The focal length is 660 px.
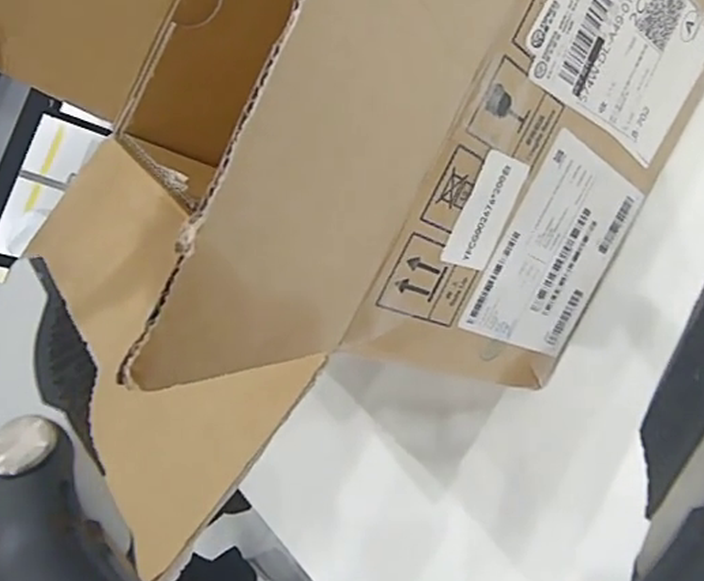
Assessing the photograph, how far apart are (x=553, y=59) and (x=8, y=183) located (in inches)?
30.80

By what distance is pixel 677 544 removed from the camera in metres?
0.071

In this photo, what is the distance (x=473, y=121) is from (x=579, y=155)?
0.079 m

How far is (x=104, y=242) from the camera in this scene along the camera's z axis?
408 mm

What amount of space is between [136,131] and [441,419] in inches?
10.90

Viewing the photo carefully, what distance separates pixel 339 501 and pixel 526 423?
0.157 m

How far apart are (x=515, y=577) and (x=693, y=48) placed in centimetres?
29.1

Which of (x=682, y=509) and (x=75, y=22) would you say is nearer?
(x=682, y=509)

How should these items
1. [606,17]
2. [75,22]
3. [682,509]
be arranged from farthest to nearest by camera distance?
1. [75,22]
2. [606,17]
3. [682,509]

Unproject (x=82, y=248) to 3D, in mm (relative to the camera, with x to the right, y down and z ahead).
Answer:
(-167, -23, 425)

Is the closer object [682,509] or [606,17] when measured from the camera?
[682,509]

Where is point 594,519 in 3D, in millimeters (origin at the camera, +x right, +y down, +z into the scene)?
(121, 117, 341)

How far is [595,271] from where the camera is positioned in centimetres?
34.6

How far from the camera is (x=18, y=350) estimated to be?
0.338ft

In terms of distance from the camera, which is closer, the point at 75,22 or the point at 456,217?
the point at 456,217

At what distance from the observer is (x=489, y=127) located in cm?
24.3

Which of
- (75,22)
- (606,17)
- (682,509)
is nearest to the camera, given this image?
(682,509)

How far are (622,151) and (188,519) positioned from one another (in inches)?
9.74

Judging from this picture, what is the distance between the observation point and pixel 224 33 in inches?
17.87

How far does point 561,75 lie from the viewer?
254mm

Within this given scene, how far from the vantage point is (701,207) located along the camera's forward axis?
1.052 ft

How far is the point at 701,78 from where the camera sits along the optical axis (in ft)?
1.044

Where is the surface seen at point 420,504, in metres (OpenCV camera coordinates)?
(0.041, 0.132, 0.423)
